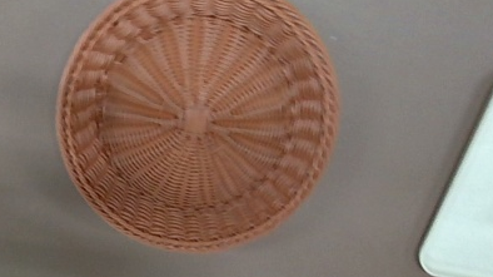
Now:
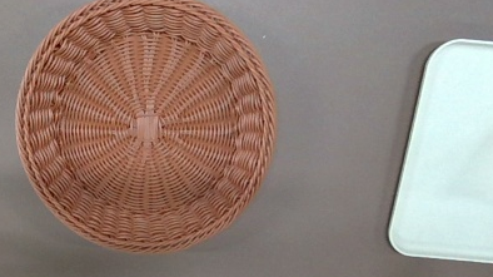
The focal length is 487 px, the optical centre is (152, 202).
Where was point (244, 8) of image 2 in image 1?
[318, 3]
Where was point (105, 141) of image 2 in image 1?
[149, 129]
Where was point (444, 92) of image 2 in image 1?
out of view
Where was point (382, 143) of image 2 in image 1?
[431, 163]
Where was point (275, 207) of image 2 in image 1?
[312, 214]
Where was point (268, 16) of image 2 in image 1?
[341, 16]
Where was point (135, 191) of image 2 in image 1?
[173, 184]
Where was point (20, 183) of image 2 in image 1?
[49, 161]
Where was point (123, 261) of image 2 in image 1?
[147, 251]
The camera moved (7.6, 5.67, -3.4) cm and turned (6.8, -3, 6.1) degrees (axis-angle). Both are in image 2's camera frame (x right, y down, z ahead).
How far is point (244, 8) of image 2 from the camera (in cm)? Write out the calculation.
Same point in image 1: (318, 3)
Lens distortion: small
Without the rotation = (318, 3) rotated by (-6.8, 3, -6.1) degrees = (321, 48)
Parallax in x = 321 - 244 = 77 px
Pixels from centre = 321 - 152 = 169 px
Depth = (focal length × move right - pixels from centre × move ahead) / parallax = (487 × 7.6 - 169 × (-3.4)) / 77 = (3701.2 - (-574.6)) / 77 = 4275.8 / 77 = 55.5 cm
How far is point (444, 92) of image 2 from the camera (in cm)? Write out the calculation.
Same point in image 1: out of view, so can't triangulate
Estimated depth ≈ 56.9 cm
